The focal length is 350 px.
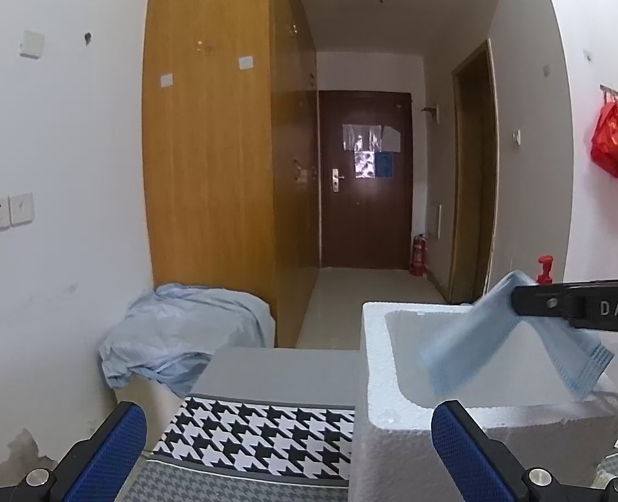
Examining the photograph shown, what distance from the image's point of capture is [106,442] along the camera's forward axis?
0.071m

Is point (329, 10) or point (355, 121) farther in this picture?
point (355, 121)

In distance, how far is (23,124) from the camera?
0.695 m

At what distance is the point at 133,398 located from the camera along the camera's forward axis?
103.1cm

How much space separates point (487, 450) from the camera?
7.3cm

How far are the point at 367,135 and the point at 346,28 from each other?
123.9 cm

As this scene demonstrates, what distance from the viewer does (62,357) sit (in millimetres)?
865

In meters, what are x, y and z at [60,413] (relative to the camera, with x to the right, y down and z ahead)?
(-0.808, 0.498, 0.809)

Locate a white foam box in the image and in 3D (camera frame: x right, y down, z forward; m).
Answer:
(403, 483), at (0.053, 0.120, 0.147)

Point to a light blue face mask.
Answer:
[470, 347]

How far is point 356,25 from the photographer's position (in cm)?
278.9

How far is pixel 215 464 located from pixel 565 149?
5.396 feet

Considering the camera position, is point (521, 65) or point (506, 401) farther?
point (521, 65)

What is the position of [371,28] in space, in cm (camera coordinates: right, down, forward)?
(63.6, -220.9, 285.1)

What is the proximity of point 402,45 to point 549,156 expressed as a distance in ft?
8.524

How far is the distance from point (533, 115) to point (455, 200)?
135.5 centimetres

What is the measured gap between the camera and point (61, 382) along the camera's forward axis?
84.0cm

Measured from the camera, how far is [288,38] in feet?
5.532

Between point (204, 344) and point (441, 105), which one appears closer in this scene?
point (204, 344)
